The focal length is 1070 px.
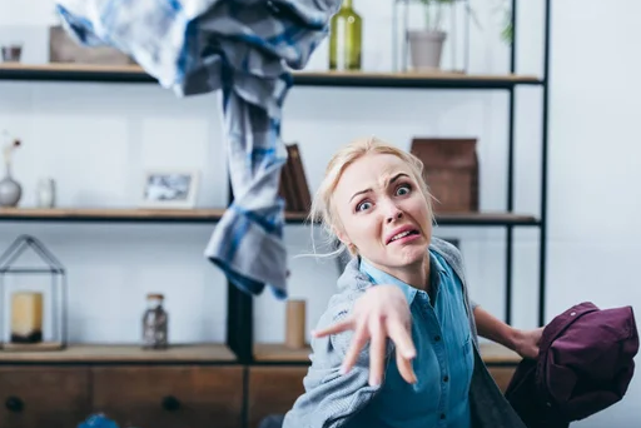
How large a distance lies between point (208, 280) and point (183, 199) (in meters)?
0.40

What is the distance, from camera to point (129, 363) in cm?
352

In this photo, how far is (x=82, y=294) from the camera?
387 centimetres

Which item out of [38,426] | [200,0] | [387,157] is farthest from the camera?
[38,426]

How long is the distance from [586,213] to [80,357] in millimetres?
1936

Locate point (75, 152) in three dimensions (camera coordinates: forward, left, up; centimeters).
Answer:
(385, 89, 22)

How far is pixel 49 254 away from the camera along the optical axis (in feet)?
12.6

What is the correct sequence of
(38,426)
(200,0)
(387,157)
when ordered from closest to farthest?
(200,0), (387,157), (38,426)

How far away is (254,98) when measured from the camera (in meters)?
1.52

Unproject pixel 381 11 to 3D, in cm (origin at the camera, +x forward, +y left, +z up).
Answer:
(395, -22, 75)

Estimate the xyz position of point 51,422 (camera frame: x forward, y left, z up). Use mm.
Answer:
(3465, 875, -679)

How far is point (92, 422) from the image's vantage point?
2678mm

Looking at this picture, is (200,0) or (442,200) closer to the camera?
(200,0)

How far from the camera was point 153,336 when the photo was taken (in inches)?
145

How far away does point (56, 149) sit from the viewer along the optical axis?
384 cm

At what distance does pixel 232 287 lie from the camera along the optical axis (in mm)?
3769

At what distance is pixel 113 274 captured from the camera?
3885 mm

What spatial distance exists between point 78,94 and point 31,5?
0.36 m

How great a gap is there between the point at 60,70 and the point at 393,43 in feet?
4.05

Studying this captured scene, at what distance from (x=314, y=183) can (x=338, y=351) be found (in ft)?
7.40

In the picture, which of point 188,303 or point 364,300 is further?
point 188,303

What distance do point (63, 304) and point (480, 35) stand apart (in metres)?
1.83

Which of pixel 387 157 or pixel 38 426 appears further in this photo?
pixel 38 426
